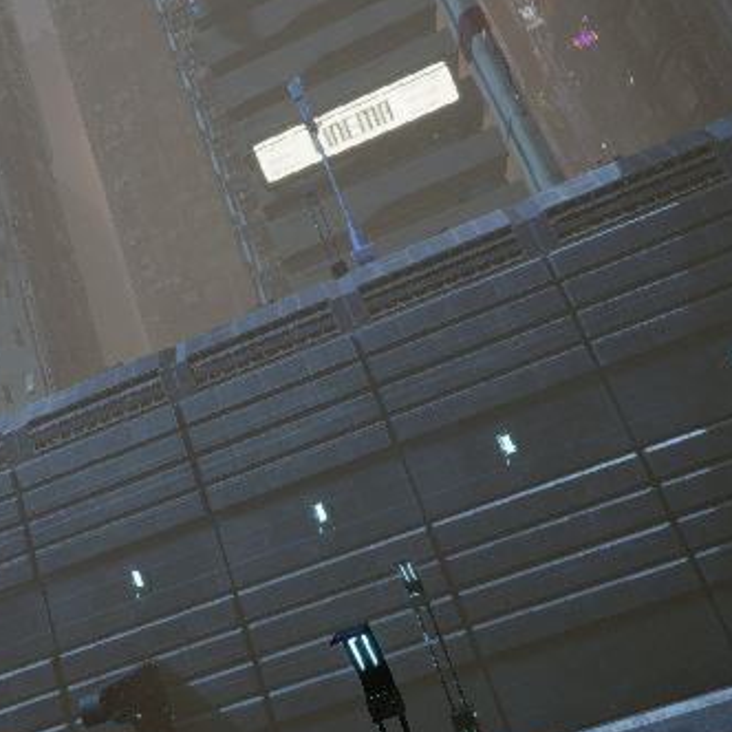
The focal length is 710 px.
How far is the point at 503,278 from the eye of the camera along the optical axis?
2118cm

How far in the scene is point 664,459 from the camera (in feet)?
65.4

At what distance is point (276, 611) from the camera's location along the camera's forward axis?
812 inches

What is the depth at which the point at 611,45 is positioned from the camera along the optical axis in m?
44.3

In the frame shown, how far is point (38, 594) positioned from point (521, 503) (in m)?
15.0

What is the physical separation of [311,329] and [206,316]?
4328cm

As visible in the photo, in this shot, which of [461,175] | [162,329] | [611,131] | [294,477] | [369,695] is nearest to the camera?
[369,695]

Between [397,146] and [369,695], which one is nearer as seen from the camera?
[369,695]

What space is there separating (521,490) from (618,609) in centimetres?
371

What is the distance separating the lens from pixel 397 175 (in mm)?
34425

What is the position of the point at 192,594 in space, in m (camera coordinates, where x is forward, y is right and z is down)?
(20.96, -5.26, 6.79)

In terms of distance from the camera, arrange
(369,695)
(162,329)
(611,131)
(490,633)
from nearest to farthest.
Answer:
1. (369,695)
2. (490,633)
3. (611,131)
4. (162,329)

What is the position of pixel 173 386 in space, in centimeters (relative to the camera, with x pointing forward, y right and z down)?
(2231, -632, 65)

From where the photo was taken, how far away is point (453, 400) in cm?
2080

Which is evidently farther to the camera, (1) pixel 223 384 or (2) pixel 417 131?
(2) pixel 417 131

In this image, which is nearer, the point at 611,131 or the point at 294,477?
the point at 294,477

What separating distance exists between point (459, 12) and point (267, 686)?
77.2 feet

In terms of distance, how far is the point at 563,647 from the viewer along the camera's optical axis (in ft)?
64.5

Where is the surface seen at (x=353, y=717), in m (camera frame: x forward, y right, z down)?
(19.94, -0.45, 9.60)

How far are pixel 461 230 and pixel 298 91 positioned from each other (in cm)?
744

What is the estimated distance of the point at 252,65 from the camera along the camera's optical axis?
119 feet

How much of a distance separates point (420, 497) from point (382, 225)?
60.0 ft

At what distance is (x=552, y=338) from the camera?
20755 mm
